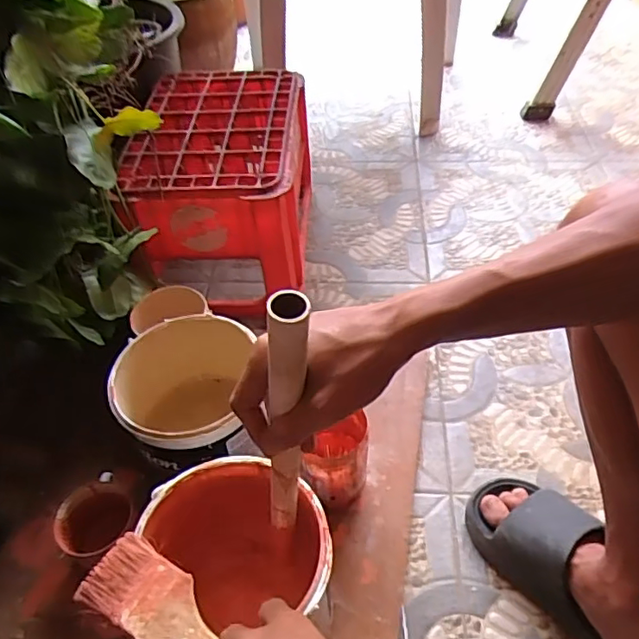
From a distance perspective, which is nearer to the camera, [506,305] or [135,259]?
[506,305]

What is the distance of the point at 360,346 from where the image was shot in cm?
33.4

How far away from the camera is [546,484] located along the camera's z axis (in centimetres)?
75.5

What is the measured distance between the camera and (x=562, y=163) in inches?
48.85

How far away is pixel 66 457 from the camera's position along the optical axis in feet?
2.773

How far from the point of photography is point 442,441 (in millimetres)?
804

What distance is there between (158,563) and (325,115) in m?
1.204

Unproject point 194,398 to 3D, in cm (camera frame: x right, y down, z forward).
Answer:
(-17.9, 11.4, 82.1)

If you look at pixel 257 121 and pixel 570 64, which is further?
pixel 570 64

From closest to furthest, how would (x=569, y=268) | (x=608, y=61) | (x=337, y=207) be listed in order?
(x=569, y=268) → (x=337, y=207) → (x=608, y=61)

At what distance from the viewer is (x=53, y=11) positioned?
66.1 centimetres

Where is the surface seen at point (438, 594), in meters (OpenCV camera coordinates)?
(0.139, 0.321, 0.666)

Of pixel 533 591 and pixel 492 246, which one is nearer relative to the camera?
pixel 533 591

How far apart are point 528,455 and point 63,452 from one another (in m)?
0.669

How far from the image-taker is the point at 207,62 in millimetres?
1338

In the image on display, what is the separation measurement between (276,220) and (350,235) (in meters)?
0.315

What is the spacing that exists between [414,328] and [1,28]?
2.034 feet

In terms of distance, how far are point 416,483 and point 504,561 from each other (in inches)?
5.46

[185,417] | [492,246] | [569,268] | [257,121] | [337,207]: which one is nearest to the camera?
[569,268]

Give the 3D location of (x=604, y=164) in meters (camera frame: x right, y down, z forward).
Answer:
(0.622, -0.338, 1.245)

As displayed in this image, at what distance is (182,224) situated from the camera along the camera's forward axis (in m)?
0.835

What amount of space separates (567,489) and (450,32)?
1.200m

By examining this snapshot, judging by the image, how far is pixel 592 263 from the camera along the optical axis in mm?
349
